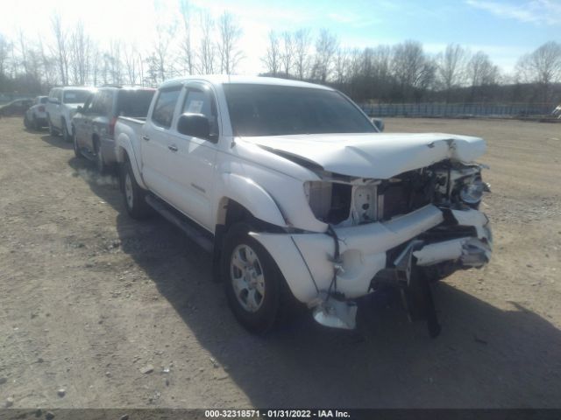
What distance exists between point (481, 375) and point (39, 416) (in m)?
2.86

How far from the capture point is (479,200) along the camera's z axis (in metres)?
3.53

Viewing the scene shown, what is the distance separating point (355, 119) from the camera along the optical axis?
4.64 meters

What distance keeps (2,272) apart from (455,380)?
175 inches

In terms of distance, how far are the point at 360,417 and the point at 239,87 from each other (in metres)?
3.10

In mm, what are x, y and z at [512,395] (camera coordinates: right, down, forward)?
(1503, 1202, 2789)

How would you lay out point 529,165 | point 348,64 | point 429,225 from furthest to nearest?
1. point 348,64
2. point 529,165
3. point 429,225

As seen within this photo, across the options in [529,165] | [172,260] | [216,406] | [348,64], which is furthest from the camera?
[348,64]

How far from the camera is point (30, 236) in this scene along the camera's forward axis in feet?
18.4

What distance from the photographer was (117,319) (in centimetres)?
363

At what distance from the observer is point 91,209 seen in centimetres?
693

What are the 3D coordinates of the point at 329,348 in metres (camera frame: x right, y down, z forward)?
(0.37, 1.06, 3.29)

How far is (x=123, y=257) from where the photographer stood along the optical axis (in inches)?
197

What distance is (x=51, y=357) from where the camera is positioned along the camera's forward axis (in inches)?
123

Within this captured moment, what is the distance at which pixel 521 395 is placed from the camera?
278 centimetres

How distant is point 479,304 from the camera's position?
398 cm

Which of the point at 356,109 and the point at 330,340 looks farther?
the point at 356,109

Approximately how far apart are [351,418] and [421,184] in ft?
5.86

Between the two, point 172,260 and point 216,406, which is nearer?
point 216,406

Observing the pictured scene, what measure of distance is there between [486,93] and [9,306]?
8819 centimetres

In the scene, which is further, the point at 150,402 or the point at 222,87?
the point at 222,87

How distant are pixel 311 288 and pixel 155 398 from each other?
3.99ft

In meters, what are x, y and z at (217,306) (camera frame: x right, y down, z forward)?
(-0.57, 0.88, 3.91)
